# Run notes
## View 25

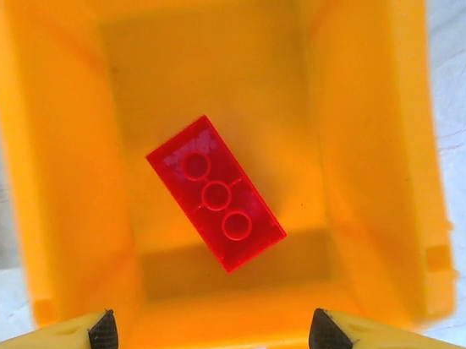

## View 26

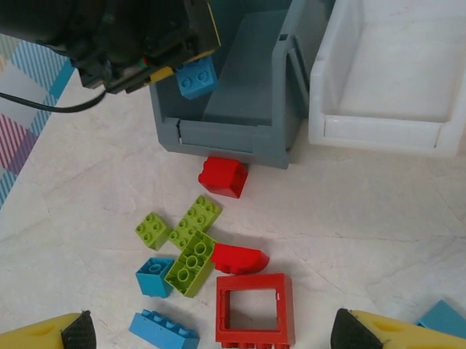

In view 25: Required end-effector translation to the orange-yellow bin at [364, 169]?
2.1 in to the right, 1.3 in up, 1.6 in forward
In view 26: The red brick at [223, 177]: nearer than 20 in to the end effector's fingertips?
yes
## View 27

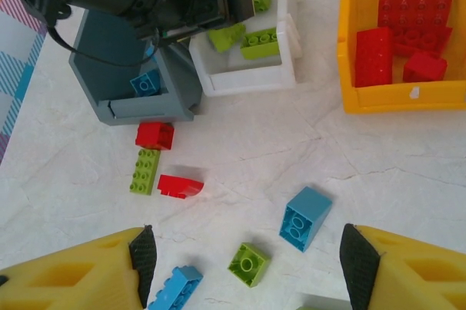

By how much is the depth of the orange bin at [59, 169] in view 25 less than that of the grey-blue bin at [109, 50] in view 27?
13.8 in
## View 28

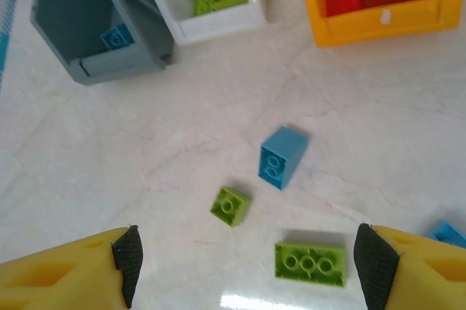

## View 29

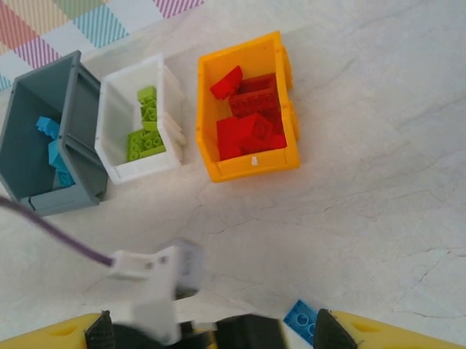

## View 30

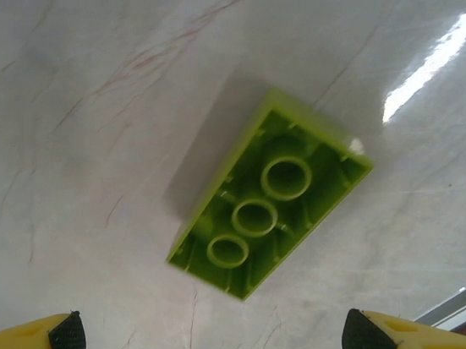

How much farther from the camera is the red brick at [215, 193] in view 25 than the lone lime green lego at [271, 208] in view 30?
1.5 in
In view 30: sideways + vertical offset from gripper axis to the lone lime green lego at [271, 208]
0.7 in to the right, 1.1 in up
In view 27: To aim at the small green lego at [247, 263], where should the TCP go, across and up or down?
0.1 in to the right, 7.7 in down
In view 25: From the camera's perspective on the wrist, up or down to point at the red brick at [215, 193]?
up
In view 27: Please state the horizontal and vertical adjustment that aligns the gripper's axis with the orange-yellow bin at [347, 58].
3.8 in to the right, 0.3 in up
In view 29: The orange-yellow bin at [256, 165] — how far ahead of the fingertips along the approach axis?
13.3 in
